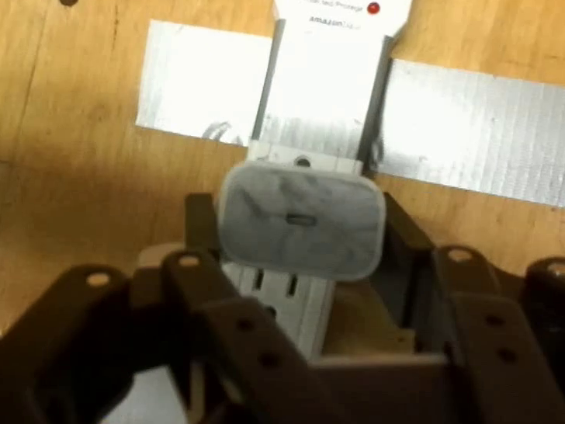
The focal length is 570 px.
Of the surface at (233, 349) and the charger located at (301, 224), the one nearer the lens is the surface at (233, 349).
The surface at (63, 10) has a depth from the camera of 251 mm.
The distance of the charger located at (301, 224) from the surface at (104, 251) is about 129 mm.
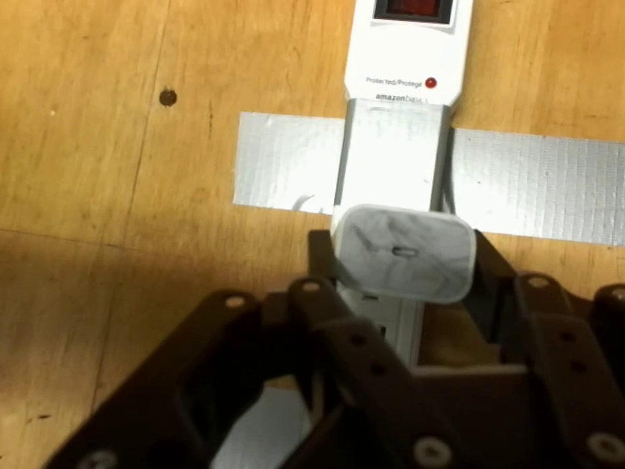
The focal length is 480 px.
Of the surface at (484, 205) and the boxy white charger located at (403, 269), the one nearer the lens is the boxy white charger located at (403, 269).
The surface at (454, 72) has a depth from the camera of 202 mm.
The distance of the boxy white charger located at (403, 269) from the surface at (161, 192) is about 148 mm.
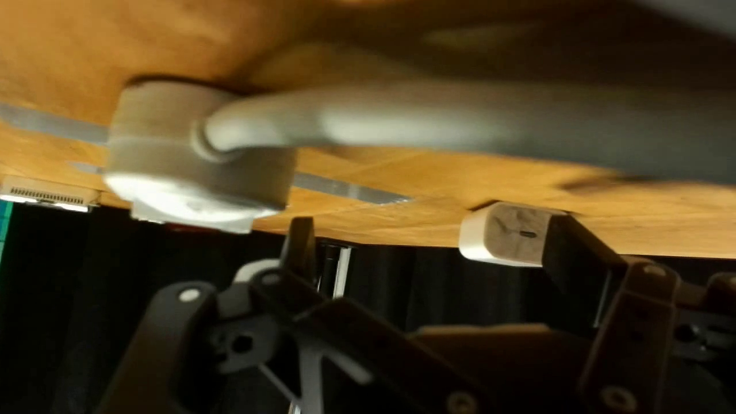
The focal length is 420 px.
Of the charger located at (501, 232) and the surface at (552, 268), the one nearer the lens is the surface at (552, 268).
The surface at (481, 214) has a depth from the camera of 209 mm.
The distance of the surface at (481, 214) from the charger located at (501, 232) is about 14 mm.
